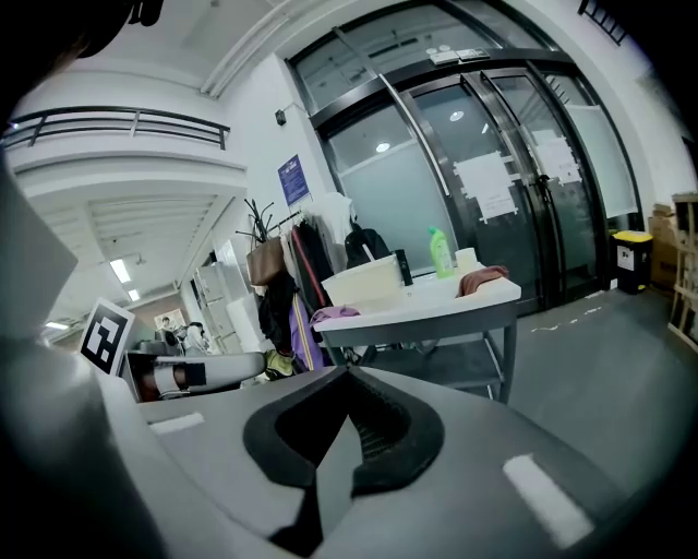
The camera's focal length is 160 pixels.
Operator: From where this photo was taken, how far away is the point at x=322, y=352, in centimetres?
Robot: Roughly 121.7 centimetres from the viewpoint.
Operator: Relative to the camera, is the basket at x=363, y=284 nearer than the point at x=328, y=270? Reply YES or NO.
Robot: YES
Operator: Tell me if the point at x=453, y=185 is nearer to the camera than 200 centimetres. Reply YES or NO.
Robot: YES
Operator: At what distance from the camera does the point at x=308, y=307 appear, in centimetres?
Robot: About 122.2 centimetres.
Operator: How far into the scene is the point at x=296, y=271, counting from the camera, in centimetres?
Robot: The camera is 122.1 centimetres from the point at x=296, y=271.
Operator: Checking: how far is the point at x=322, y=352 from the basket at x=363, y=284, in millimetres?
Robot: Around 775 millimetres.
